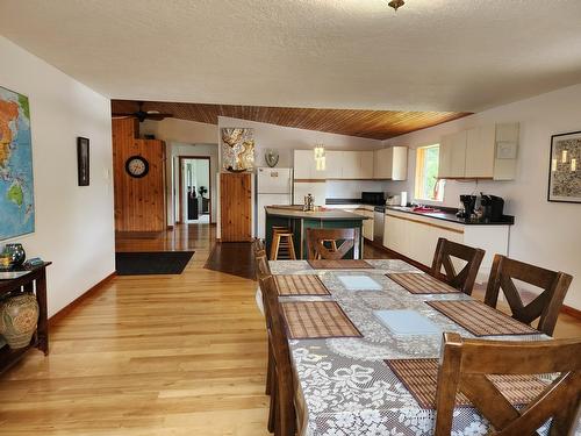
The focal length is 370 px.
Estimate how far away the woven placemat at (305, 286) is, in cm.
194.8
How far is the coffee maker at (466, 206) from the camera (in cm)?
489.5
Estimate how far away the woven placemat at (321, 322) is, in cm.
146.4
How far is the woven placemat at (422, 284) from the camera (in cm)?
202.1
